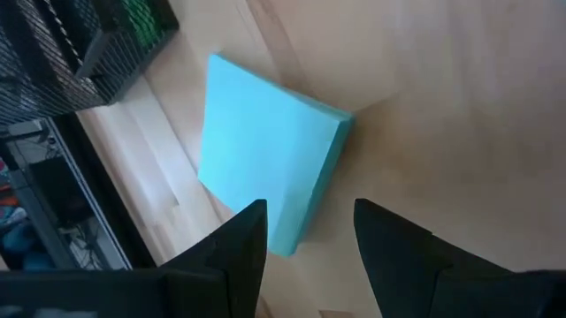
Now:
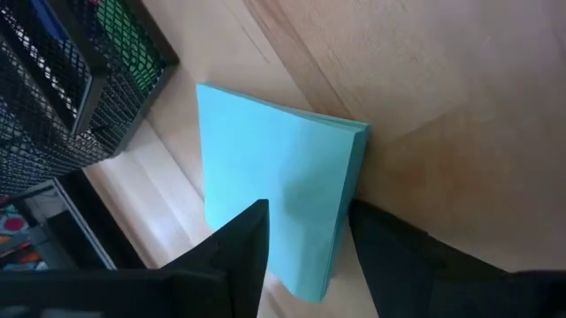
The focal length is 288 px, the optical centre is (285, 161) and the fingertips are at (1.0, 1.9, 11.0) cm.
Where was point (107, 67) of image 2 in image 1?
[114, 22]
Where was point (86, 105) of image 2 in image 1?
[92, 54]
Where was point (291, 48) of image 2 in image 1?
[274, 32]
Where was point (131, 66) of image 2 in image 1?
[135, 24]
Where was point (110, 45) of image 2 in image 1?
[118, 3]
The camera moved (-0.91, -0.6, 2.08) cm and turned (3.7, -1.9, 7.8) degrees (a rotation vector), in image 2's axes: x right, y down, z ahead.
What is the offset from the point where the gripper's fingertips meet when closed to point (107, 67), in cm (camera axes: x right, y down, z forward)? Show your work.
Match in image 1: (114, 22)
Lens distortion: small
With the camera's turn undone = (114, 22) rotated by (-3.7, 1.9, -7.8) degrees = (116, 69)
Shift in x = 116 - 107 = 9 px, too small to triangulate
Depth by eye ≈ 10.8 cm
Right of the camera = (x - centre x) * depth / focal length = (107 - 285) * 10.8 / 288 = -6.7 cm
Down from the camera = (y - centre y) * depth / focal length = (67 - 161) * 10.8 / 288 = -3.5 cm
Offset = (right, down, depth) - fingertips = (-6.7, -3.5, 10.8) - (1.0, 1.9, 11.0) = (-7.7, -5.4, -0.2) cm
Between the fingers? no
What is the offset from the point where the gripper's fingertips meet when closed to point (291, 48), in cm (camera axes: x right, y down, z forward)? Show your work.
Match in image 1: (274, 32)
Lens distortion: small
With the camera's turn undone = (274, 32) rotated by (-3.7, 1.9, -7.8) degrees = (268, 56)
Shift in x = 268 - 291 = -23 px
Pixels from centre = 268 - 285 = -17 px
Depth = (focal length * move right - pixels from centre * move ahead) / shift = (288 * (-0.91) - (-17) * 2.08) / (-23) = (-262.08 - (-35.36)) / (-23) = -226.72 / (-23) = 9.9 cm
Right of the camera = (x - centre x) * depth / focal length = (291 - 285) * 9.9 / 288 = 0.2 cm
Down from the camera = (y - centre y) * depth / focal length = (48 - 161) * 9.9 / 288 = -3.9 cm
Offset = (right, down, depth) - fingertips = (0.2, -3.9, 9.9) - (1.0, 1.9, 11.0) = (-0.8, -5.8, -1.1) cm
Between the fingers? no
